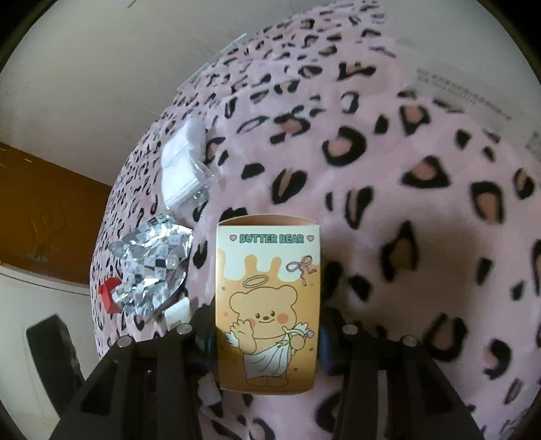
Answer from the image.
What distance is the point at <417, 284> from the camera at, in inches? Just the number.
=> 3.6
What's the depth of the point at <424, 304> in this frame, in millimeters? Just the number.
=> 85
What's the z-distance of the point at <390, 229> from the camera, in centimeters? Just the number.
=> 10.6
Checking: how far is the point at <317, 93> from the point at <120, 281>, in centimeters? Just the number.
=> 42.8
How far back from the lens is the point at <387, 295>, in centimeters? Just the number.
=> 9.9
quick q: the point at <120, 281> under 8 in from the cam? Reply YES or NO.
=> NO
